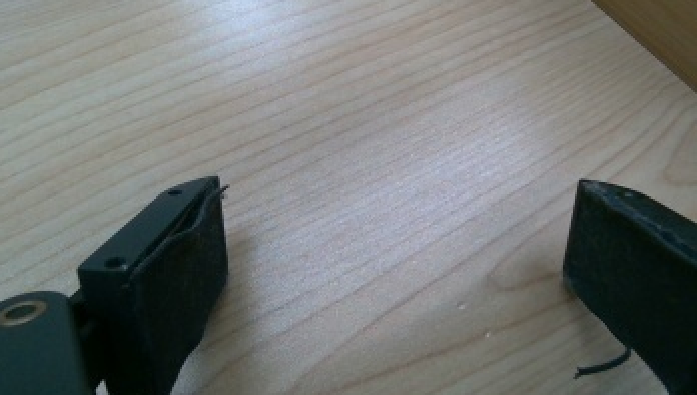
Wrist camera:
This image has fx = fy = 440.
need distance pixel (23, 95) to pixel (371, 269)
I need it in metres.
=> around 0.110 metres
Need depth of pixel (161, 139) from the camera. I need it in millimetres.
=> around 118 millimetres
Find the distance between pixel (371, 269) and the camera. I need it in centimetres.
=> around 10.3 centimetres
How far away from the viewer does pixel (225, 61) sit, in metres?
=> around 0.131 metres
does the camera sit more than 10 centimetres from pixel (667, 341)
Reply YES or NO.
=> NO
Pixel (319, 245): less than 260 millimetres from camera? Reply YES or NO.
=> YES
